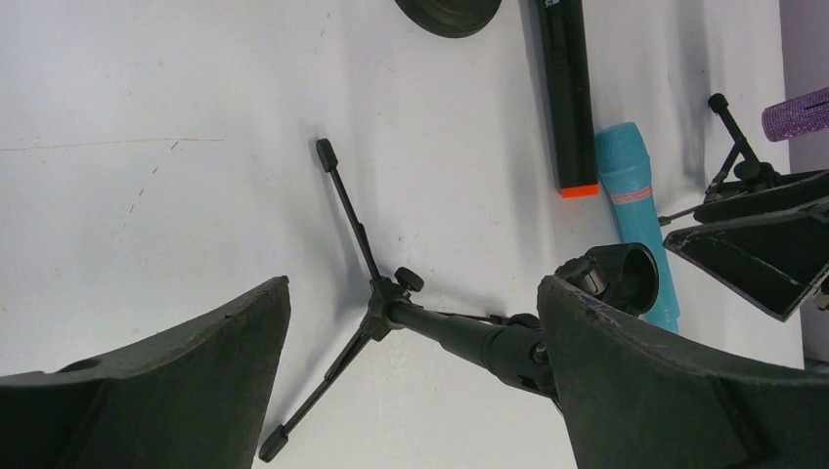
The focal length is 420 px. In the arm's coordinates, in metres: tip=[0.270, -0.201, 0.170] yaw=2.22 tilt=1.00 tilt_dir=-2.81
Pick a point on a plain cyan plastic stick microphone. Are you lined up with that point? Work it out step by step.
Plain cyan plastic stick microphone: at (623, 158)
Going straight down, the gripper lands at: (316, 273)
Error right in the image ≈ 0.268 m
Error up in the image ≈ 0.099 m
Image right, in the arm's axes = (cos(yaw), sin(yaw)) = (cos(2.22), sin(2.22)) = (-0.605, 0.797)
Image up, in the arm's axes = (-sin(yaw), cos(yaw)) = (-0.797, -0.605)
Move = error right × image right + error up × image up = 0.268 × (-0.605, 0.797) + 0.099 × (-0.797, -0.605) = (-0.241, 0.154) m
New position = tip + move = (0.270, -0.201) + (-0.241, 0.154) = (0.029, -0.047) m
Length of the move = √((-0.241)² + 0.154²) = 0.286 m
Lined up (within 0.02 m)? 0.286 ≥ 0.02, so no
